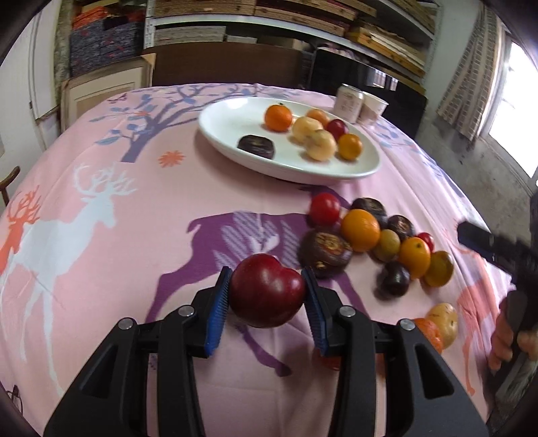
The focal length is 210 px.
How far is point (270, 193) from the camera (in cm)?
20.5
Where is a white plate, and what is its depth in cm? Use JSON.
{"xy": [227, 120], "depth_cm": 28.1}
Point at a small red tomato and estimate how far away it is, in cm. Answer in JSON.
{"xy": [323, 213], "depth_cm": 17.1}
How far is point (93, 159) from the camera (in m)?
0.196
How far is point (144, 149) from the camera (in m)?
0.227
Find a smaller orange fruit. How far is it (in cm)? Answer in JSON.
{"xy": [279, 117], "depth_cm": 27.4}
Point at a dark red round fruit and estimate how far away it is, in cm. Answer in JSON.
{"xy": [266, 294], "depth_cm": 9.3}
